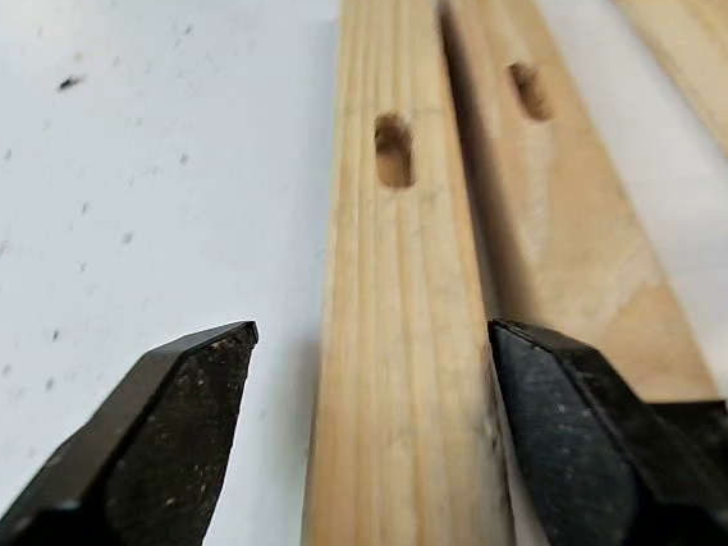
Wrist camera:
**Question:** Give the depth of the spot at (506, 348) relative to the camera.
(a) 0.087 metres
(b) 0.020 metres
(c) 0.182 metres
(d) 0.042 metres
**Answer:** a

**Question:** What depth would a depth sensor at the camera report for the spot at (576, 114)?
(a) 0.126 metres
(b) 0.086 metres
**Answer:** a

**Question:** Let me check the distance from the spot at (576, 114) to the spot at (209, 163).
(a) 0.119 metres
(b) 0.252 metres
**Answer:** a

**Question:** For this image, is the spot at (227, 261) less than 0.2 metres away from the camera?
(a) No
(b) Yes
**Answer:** b

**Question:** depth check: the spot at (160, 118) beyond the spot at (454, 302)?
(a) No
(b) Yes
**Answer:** b

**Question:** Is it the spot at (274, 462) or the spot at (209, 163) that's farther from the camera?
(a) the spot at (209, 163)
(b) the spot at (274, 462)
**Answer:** a

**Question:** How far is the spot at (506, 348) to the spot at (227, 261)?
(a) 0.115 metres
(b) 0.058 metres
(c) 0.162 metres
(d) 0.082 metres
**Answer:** d

